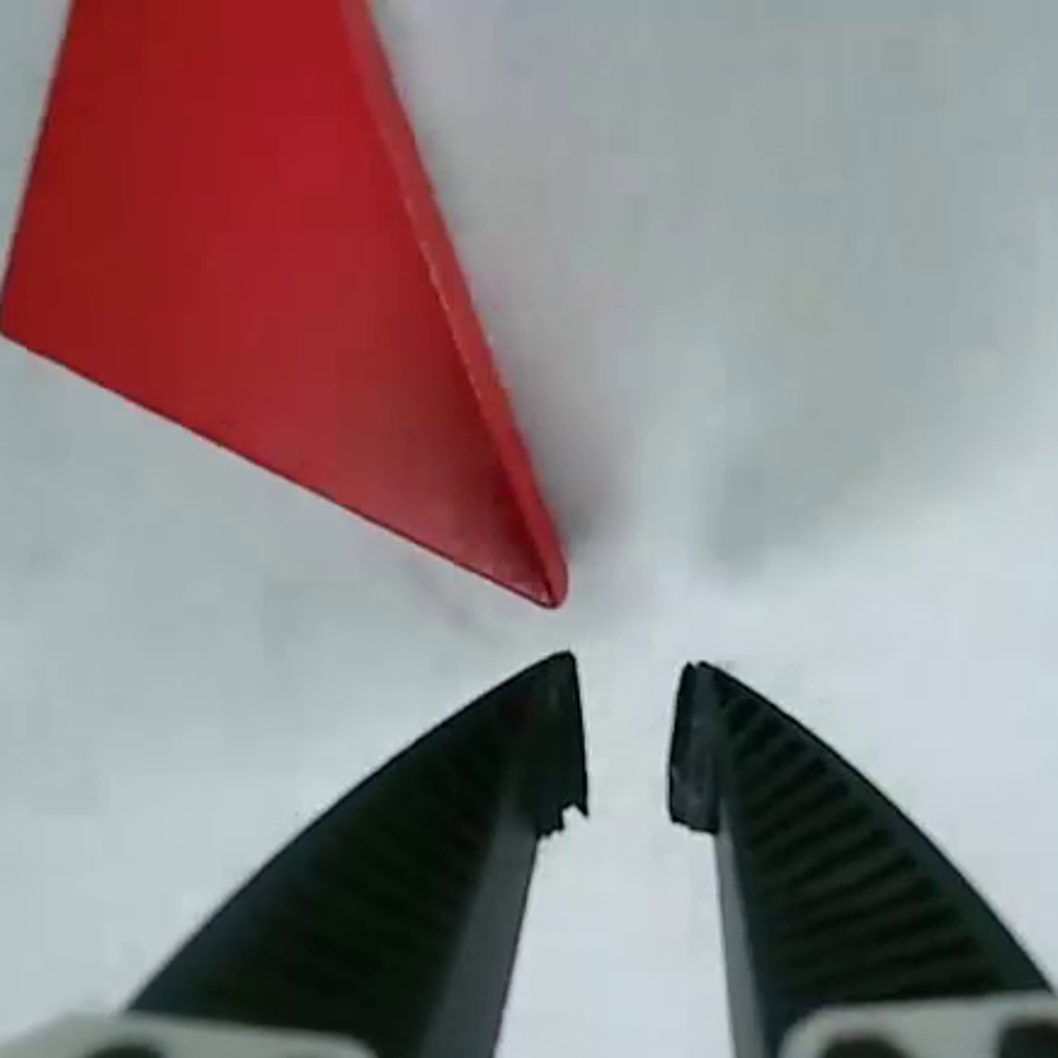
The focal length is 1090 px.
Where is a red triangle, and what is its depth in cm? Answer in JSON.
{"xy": [239, 270], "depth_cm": 12.5}
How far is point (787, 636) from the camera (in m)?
0.153
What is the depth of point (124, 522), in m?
0.153
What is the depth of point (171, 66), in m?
0.117
